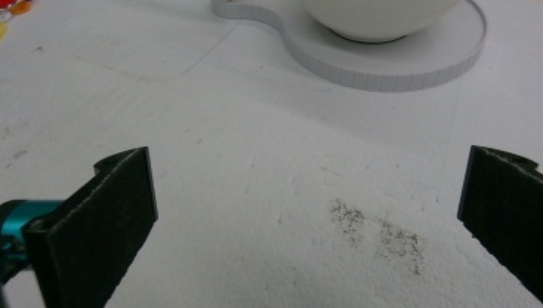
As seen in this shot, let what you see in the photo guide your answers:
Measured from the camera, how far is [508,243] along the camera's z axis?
7.9 cm

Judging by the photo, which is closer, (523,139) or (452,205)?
(452,205)

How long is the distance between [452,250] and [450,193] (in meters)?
0.03

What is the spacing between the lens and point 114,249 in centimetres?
7.1

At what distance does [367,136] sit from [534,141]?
0.332ft

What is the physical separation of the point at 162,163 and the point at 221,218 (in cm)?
5.9

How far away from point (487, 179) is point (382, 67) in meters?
0.17

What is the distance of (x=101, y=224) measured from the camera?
2.63 inches

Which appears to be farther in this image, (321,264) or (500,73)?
(500,73)

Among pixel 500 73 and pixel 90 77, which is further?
pixel 90 77

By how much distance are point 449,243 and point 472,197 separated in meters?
0.09

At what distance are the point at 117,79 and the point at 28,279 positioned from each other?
0.536ft

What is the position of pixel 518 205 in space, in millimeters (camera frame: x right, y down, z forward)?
(58, 12, 75)

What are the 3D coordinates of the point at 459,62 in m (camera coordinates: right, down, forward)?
(0.137, -0.066, 0.231)

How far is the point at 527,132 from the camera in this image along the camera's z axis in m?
0.20

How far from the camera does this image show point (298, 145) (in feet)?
0.69

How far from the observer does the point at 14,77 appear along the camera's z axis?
284 mm

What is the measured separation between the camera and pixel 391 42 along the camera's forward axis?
0.25m

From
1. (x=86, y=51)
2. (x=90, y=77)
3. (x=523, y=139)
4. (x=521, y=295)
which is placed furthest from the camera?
(x=86, y=51)

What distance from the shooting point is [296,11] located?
288mm

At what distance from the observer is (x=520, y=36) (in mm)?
265

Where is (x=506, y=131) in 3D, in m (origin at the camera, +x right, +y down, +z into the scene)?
(0.151, -0.015, 0.204)

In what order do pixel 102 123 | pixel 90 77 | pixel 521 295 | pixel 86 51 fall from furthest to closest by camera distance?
1. pixel 86 51
2. pixel 90 77
3. pixel 102 123
4. pixel 521 295
